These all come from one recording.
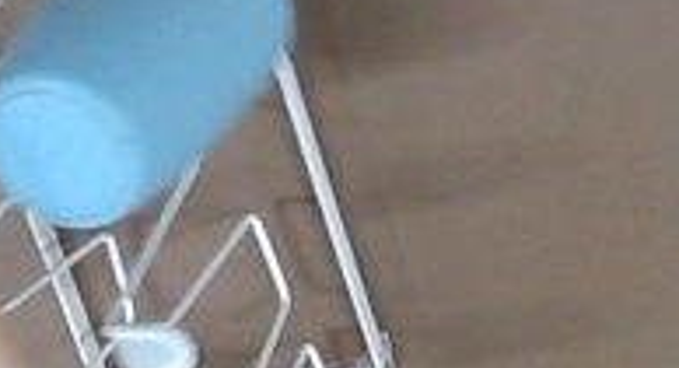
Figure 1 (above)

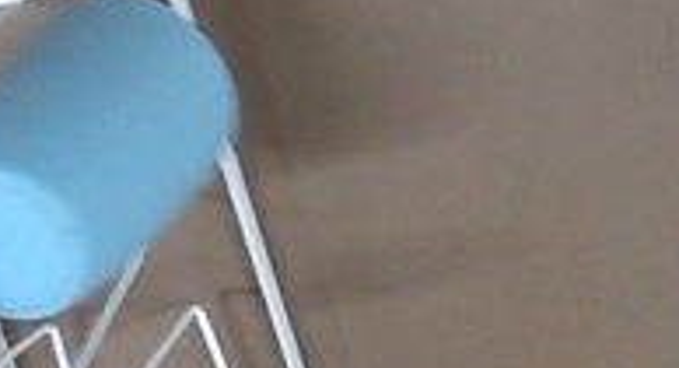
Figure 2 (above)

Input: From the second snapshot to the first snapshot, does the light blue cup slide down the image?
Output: No.
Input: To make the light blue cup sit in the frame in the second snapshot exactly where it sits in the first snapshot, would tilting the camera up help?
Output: No.
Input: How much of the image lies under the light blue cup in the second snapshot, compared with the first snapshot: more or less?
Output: Less.
